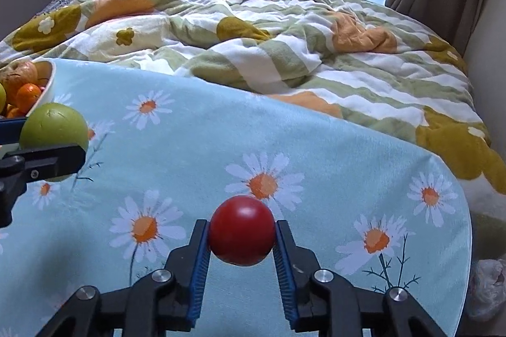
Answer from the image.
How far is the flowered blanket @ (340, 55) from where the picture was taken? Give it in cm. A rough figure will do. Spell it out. sixty centimetres
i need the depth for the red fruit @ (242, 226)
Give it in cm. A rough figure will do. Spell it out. ten centimetres
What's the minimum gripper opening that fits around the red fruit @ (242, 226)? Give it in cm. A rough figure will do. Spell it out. three centimetres
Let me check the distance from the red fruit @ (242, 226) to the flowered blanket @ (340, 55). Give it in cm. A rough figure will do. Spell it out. sixty-five centimetres
